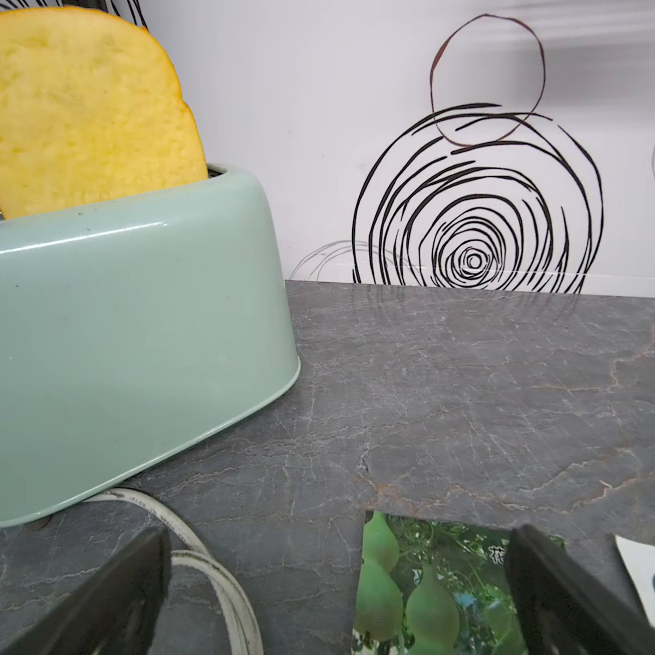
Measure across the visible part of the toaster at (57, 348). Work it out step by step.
Actual size ≈ 15.5 cm
Edge pixels: (32, 215), (86, 497)
Size in pixels = √((86 - 32)² + (497 - 215)²) = 287 px
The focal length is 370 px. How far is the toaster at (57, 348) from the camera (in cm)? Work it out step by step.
Depth = focal length · actual size / size in pixels = 370 · 15.5 / 287 = 20.0 cm
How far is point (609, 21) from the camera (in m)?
0.363
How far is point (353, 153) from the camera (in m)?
0.455
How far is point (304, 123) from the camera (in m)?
0.445
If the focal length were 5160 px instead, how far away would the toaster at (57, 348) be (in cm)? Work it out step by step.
Depth = focal length · actual size / size in pixels = 5160 · 15.5 / 287 = 278.7 cm
